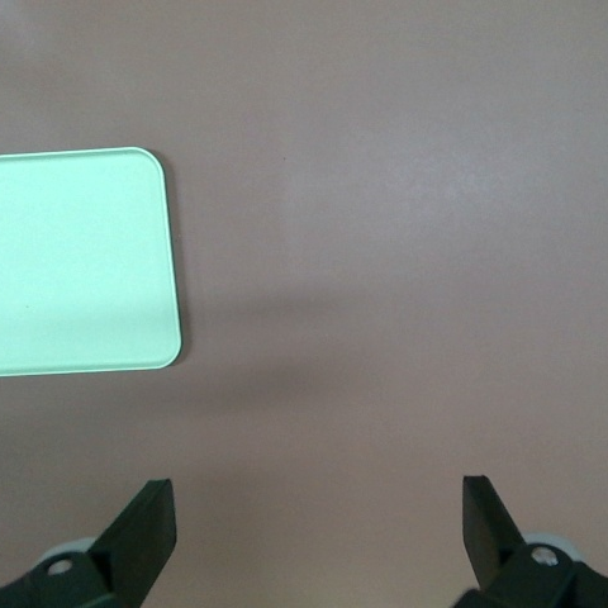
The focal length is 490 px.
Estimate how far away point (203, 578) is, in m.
0.655
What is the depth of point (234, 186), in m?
0.583
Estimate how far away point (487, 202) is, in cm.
58.0
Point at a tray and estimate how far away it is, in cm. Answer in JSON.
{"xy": [60, 285], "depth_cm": 59.8}
